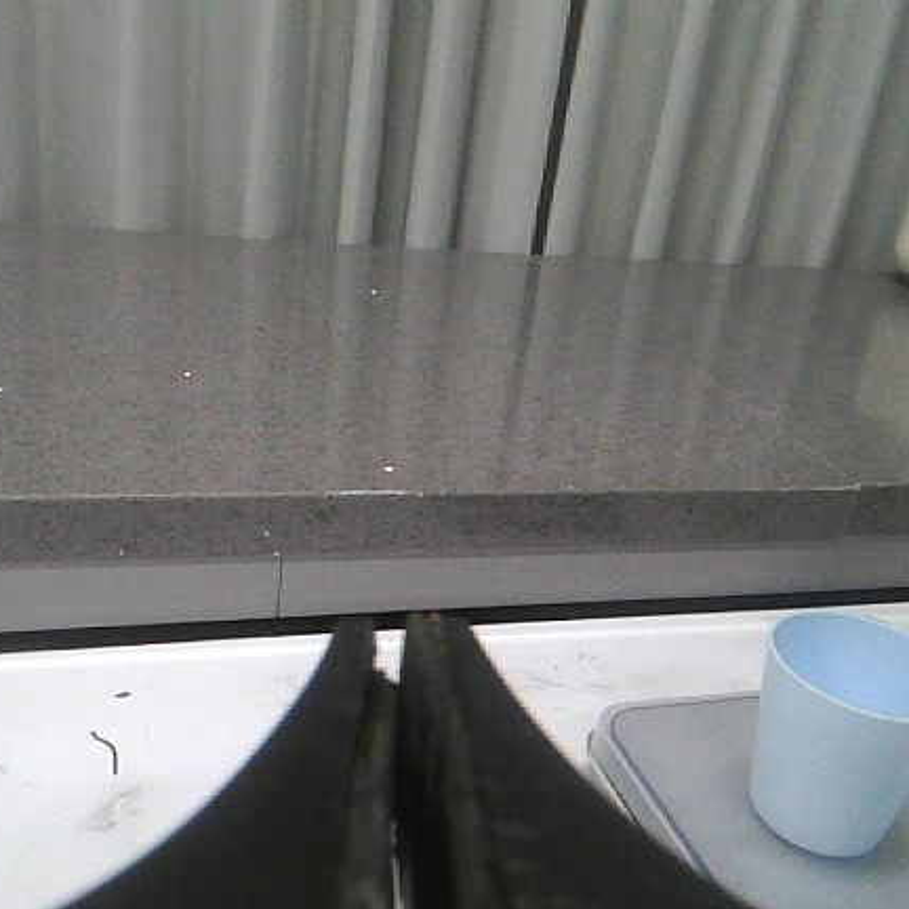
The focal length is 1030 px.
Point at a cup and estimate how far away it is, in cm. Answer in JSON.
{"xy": [842, 788], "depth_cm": 41.9}
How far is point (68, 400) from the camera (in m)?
0.672
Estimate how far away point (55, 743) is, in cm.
51.1
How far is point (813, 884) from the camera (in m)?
0.425
